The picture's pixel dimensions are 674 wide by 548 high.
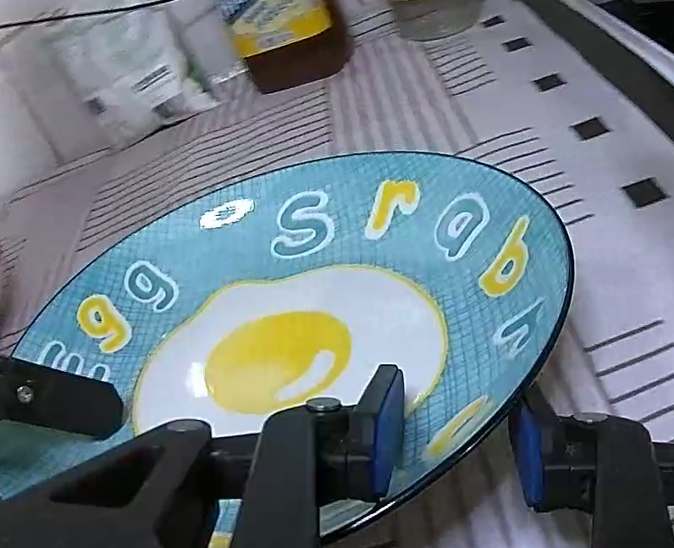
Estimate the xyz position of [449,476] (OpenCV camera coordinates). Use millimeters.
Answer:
(31, 59, 177)

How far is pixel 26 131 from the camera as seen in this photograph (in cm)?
52.2

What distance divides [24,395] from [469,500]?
134mm

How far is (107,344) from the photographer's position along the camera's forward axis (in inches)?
9.07

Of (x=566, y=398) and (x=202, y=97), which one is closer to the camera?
(x=566, y=398)

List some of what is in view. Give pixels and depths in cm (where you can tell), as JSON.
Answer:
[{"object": "cable", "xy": [35, 21]}, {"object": "white pouch", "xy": [122, 40], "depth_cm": 43.2}]

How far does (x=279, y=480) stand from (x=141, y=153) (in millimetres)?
427

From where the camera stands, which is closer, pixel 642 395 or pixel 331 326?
pixel 642 395

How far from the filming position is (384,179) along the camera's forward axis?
9.13 inches

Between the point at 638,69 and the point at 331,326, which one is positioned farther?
the point at 638,69

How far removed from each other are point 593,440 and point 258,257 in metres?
0.173

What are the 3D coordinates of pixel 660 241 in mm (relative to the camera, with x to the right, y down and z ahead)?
(116, -11, 207)

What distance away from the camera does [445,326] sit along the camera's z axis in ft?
0.617

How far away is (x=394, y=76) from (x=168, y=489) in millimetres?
354

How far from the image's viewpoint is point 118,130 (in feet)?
1.556

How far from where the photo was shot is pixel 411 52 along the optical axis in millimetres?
407

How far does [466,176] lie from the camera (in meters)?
0.209

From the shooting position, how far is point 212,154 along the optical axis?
0.407 metres
